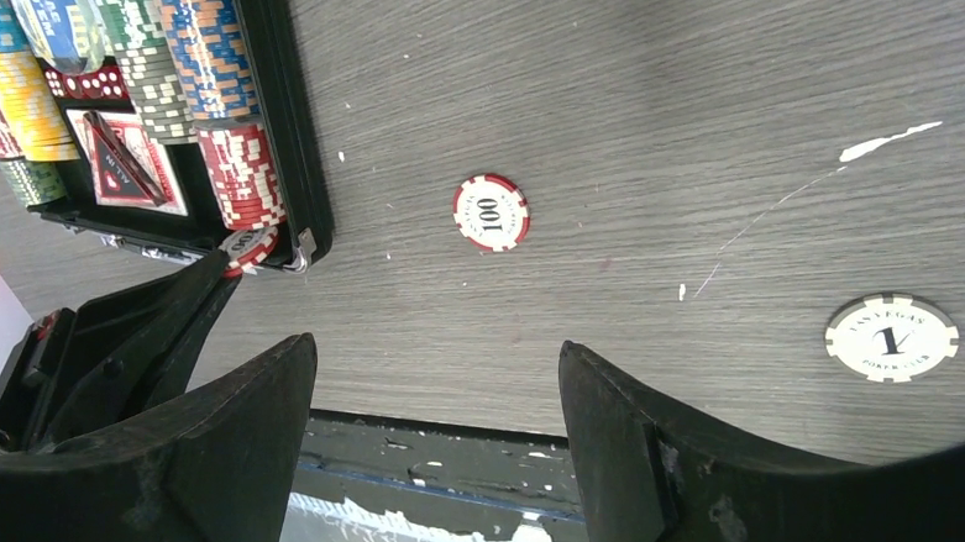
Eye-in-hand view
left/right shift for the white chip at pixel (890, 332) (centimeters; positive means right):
17.5
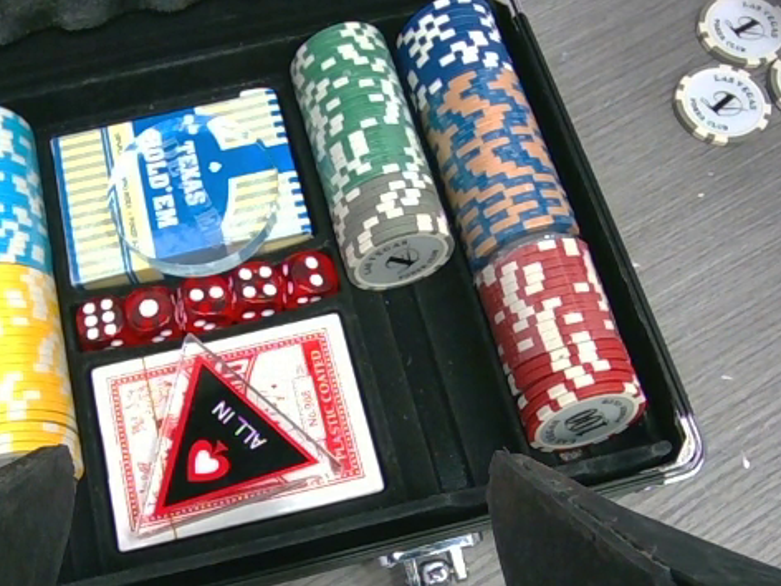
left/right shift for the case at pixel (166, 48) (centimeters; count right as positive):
-4.4
